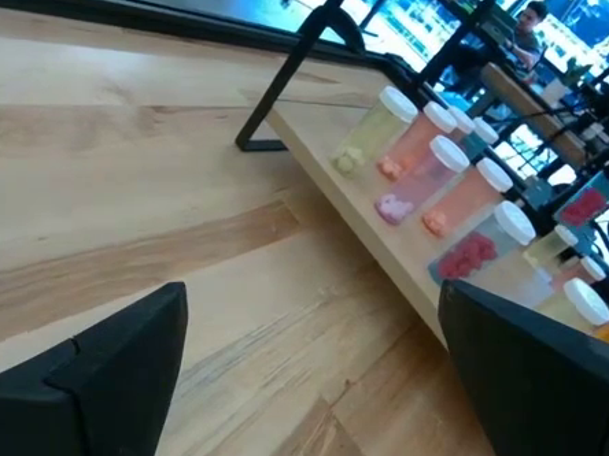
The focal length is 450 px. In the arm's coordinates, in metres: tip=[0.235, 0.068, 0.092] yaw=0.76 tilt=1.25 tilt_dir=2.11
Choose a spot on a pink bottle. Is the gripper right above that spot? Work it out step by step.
Pink bottle: at (443, 160)
Spot straight below the gripper: (144, 446)
Gap right in the image ≈ 0.111 m
Gap up in the image ≈ 0.156 m
Image right, in the arm's axes = (cos(yaw), sin(yaw)) = (cos(0.76), sin(0.76)) = (0.725, 0.689)
Image up, in the arm's axes = (-sin(yaw), cos(yaw)) = (-0.689, 0.725)
Move = gap right × image right + gap up × image up = 0.111 × (0.725, 0.689) + 0.156 × (-0.689, 0.725) = (-0.027, 0.190) m
Goal = tip + move = (0.235, 0.068) + (-0.027, 0.190) = (0.208, 0.258) m
Length of the move = √((-0.027)² + 0.190²) = 0.192 m
Lined up (within 0.02 m)? 0.192 ≥ 0.02, so no
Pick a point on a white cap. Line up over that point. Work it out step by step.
White cap: at (510, 218)
Spot straight below the gripper: (144, 446)
Gap right in the image ≈ 0.147 m
Gap up in the image ≈ 0.121 m
Image right, in the arm's axes = (cos(yaw), sin(yaw)) = (cos(0.76), sin(0.76)) = (0.725, 0.689)
Image up, in the arm's axes = (-sin(yaw), cos(yaw)) = (-0.689, 0.725)
Move = gap right × image right + gap up × image up = 0.147 × (0.725, 0.689) + 0.121 × (-0.689, 0.725) = (0.023, 0.189) m
Goal = tip + move = (0.235, 0.068) + (0.023, 0.189) = (0.258, 0.257) m
Length of the move = √(0.023² + 0.189²) = 0.190 m
Lined up before the move (within 0.02 m)? 0.190 ≥ 0.02, so no
